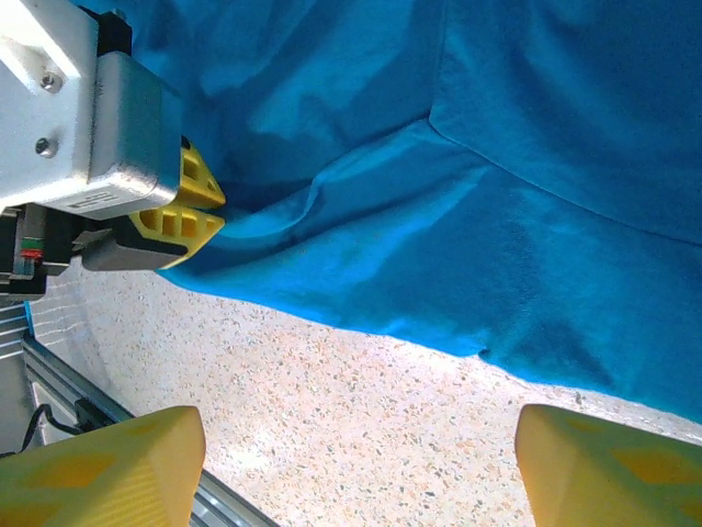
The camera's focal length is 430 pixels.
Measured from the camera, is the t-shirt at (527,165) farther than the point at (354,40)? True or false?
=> False
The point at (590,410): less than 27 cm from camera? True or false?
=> True
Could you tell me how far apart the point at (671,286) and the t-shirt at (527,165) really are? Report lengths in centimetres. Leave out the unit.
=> 6.1
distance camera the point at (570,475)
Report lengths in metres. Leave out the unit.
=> 0.071
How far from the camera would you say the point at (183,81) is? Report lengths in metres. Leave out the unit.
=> 0.262
